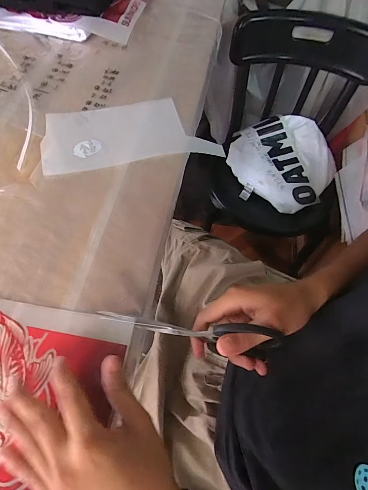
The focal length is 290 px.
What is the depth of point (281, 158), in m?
0.824
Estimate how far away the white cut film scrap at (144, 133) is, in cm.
44.7
